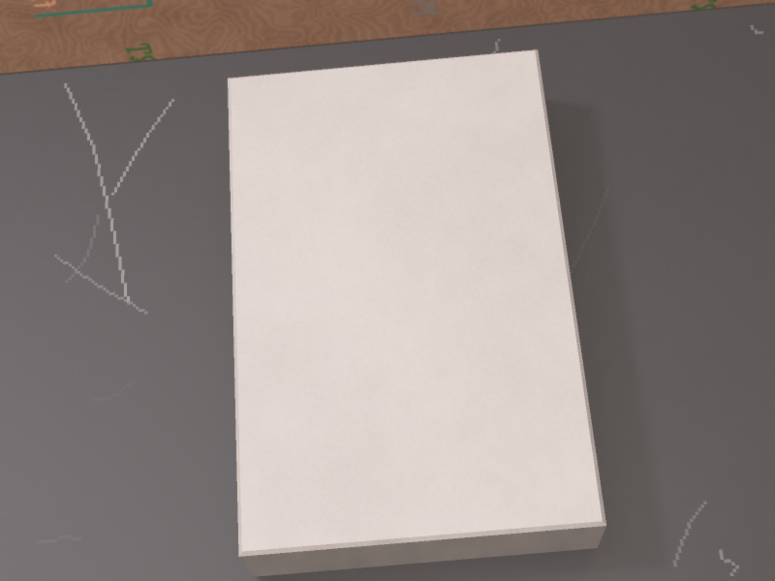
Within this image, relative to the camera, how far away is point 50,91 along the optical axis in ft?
1.077

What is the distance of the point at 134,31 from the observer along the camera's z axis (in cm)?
71.9

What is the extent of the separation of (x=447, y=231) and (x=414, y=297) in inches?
0.68

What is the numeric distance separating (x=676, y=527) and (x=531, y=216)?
0.243 ft

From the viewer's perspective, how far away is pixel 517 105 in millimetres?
294

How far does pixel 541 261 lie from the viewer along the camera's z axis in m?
0.277

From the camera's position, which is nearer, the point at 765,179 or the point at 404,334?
the point at 404,334

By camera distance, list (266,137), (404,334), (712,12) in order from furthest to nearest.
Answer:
(712,12)
(266,137)
(404,334)

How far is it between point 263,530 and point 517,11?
52.4 cm

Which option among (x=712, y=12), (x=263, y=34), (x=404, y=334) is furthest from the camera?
(x=263, y=34)

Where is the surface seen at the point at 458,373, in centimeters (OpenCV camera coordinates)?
(1.5, 1.7, 26.8)

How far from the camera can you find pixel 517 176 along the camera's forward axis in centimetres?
28.6

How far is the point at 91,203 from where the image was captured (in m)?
0.314

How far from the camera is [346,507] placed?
25.7cm

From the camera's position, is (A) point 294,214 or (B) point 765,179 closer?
(A) point 294,214

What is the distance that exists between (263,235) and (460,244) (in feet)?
0.144

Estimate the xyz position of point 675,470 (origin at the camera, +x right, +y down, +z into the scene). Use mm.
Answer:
(63, 39, 278)

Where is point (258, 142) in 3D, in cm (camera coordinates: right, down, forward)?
(-3.0, -3.4, 29.4)

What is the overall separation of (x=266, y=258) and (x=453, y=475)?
0.064 metres

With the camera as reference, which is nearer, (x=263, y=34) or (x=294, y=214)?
(x=294, y=214)

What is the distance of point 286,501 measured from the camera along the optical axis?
0.259 meters

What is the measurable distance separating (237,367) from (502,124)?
0.082m

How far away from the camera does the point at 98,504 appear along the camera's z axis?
283 millimetres
